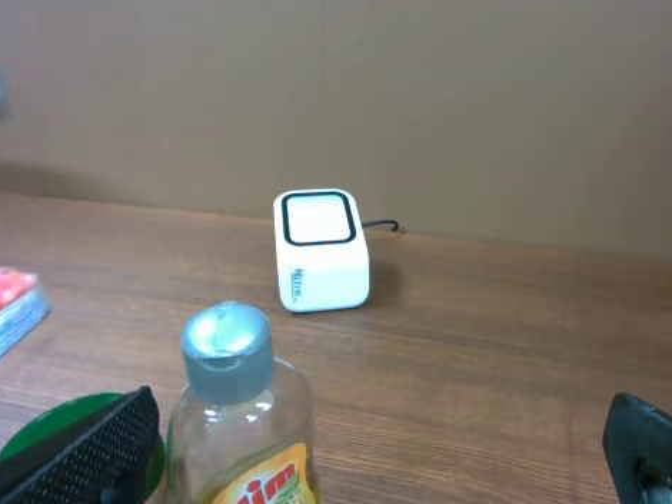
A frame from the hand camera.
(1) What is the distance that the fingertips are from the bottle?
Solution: 9.4 cm
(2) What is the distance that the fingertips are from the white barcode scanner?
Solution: 37.6 cm
